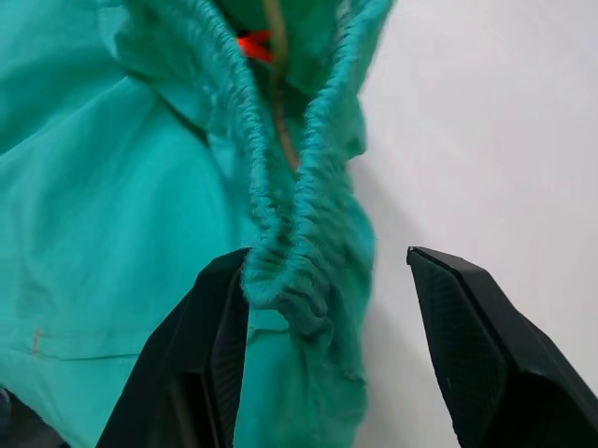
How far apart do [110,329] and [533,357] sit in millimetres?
136

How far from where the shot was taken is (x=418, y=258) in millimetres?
96

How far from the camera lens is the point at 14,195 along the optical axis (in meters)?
0.144

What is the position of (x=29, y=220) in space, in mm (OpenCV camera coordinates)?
(-104, -1, 142)

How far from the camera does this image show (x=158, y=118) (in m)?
0.166

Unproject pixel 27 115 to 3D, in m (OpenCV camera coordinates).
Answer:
(-0.114, -0.046, 0.155)

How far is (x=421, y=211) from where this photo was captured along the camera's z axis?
208mm

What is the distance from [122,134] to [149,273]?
63 mm

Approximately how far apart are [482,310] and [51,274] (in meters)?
0.150

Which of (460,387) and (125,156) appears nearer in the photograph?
(460,387)

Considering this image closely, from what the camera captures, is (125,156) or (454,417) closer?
(454,417)

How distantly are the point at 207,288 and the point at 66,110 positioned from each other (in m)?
0.134

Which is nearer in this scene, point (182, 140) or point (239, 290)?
point (239, 290)

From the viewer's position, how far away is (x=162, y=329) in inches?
2.68

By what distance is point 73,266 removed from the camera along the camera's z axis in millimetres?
144

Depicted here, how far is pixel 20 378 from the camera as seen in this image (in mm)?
141

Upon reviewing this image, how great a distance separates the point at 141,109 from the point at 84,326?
0.095 metres

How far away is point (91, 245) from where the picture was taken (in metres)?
0.146

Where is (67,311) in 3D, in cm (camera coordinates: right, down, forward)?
(-8.8, 3.4, 14.1)

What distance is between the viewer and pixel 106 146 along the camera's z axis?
157mm

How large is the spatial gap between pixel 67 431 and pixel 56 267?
0.062 metres
